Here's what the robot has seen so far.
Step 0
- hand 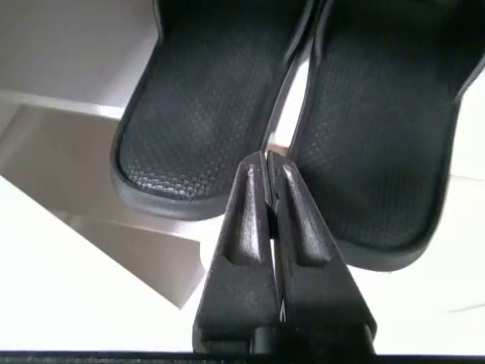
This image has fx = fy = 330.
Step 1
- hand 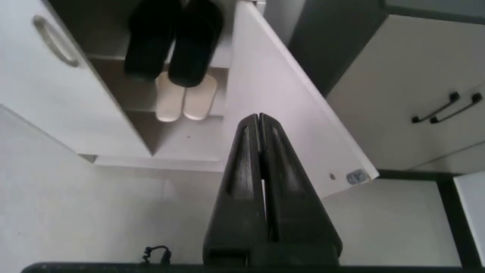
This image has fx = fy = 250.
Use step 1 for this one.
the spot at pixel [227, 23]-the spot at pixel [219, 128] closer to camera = The spot at pixel [227, 23]
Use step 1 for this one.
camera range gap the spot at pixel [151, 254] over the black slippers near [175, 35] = 0.440m
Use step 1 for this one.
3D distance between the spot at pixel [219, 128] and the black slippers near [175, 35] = 0.495m
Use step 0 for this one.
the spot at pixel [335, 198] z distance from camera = 0.167m
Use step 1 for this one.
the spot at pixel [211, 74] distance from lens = 0.763m
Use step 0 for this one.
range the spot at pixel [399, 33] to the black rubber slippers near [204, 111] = 0.132m
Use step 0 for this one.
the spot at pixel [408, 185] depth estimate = 0.169m
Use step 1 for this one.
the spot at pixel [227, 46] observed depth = 0.566m
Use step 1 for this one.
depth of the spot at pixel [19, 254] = 0.926m
